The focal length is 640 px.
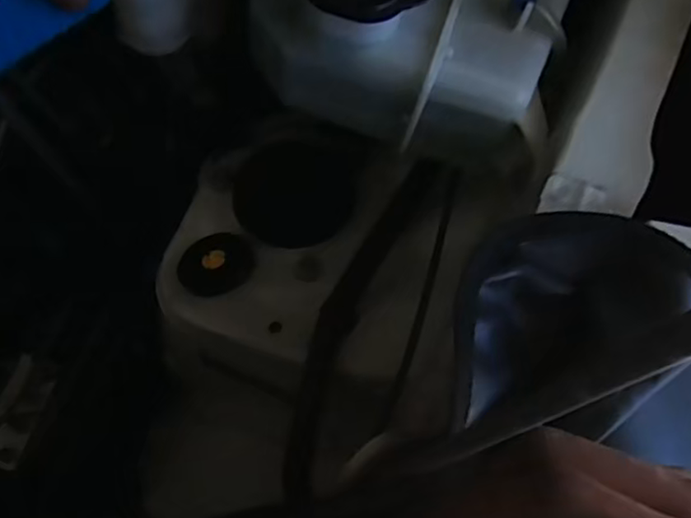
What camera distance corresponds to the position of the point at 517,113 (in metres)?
0.34

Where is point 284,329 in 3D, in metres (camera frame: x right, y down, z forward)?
(-0.045, 0.050, 0.449)

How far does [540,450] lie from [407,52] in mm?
207

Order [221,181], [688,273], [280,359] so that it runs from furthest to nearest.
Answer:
[221,181], [280,359], [688,273]

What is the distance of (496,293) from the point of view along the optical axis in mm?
288

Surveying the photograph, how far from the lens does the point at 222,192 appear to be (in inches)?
19.36

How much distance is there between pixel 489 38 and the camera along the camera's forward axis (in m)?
0.34

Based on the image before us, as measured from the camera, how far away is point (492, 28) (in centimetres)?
34.4

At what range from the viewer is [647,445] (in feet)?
0.89

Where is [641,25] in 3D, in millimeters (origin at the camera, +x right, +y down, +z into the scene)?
(143, -114, 339)

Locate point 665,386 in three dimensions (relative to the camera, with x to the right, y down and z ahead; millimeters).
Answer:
(130, 53, 277)

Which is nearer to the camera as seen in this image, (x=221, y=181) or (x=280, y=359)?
(x=280, y=359)

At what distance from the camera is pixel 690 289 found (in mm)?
294

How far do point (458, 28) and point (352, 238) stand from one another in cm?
16.6

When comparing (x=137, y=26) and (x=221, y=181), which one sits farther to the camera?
(x=221, y=181)

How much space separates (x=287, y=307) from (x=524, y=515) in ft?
0.89

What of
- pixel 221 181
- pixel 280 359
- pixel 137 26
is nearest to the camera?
pixel 137 26

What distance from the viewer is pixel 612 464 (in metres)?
0.21

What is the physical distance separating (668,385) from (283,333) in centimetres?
24.6

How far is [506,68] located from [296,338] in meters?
0.22

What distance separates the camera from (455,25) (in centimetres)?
34.1

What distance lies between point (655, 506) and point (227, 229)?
344 millimetres
